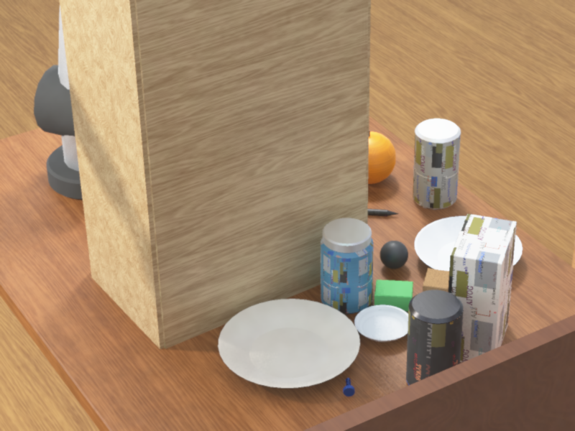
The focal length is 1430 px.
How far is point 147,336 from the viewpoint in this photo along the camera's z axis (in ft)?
6.166

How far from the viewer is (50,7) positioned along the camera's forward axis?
15.081 ft

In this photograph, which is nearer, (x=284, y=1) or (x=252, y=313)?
(x=284, y=1)

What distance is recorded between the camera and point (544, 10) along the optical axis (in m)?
4.511

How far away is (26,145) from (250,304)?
1.920 feet

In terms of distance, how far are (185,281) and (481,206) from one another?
0.525 m

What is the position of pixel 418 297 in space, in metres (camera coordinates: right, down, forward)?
(0.160, 0.100, 1.737)

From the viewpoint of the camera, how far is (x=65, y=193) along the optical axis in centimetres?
215.9

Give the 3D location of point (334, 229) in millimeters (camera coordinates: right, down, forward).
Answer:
(62, 18, 1874)

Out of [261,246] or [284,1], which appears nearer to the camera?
[284,1]

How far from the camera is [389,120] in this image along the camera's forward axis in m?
3.950

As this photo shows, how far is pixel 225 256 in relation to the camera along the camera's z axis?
1.841m

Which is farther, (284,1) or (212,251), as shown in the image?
(212,251)

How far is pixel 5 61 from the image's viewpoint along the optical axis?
428.8 cm

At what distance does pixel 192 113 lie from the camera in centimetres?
170.2

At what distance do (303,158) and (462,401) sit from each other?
0.547m

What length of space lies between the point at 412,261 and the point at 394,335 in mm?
175

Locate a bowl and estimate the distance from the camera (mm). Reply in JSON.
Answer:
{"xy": [382, 322], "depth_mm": 1888}

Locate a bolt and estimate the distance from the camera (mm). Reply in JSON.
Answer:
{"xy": [348, 388], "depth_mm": 1765}
